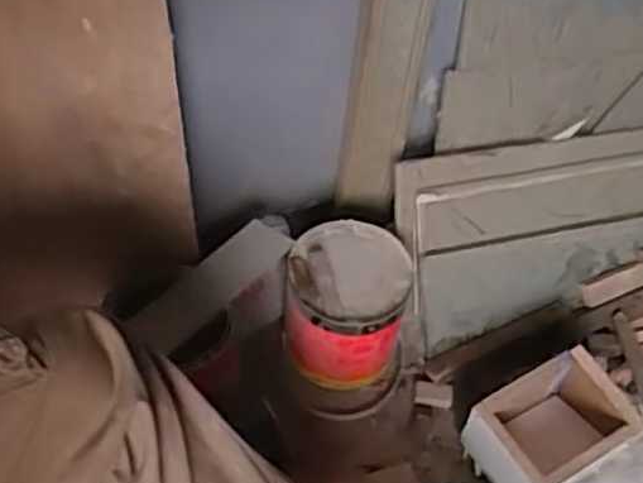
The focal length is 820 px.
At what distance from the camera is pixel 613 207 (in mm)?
1128

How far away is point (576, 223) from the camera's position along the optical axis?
1112 millimetres

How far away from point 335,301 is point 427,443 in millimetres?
214

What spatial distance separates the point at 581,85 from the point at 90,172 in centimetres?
63.1

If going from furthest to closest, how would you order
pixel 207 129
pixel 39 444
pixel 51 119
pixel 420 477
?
pixel 207 129, pixel 420 477, pixel 51 119, pixel 39 444

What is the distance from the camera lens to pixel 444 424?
102.2cm

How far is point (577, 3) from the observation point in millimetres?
1033

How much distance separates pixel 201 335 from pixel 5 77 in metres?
0.325

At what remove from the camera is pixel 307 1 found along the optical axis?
0.961 m

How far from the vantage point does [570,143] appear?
1099 mm

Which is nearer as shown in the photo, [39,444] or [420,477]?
[39,444]

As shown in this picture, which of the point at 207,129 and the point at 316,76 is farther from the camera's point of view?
the point at 207,129

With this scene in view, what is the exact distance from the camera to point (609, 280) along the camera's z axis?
3.680 feet

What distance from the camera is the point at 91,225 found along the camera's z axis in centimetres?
90.3

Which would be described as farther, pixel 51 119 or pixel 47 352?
pixel 51 119

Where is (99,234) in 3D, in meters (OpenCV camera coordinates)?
(-0.242, -0.006, 0.910)

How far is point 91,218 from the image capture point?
89.9 centimetres

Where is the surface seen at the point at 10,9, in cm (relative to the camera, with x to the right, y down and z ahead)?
(-27.0, -20.0, 74.6)

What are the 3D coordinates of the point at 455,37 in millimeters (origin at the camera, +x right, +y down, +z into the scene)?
(159, -238, 985)

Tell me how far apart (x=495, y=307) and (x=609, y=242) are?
0.618 feet

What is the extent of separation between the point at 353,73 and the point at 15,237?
0.422 meters

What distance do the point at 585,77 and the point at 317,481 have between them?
61.9 cm

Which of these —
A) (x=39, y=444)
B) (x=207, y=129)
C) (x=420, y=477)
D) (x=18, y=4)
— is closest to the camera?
(x=39, y=444)
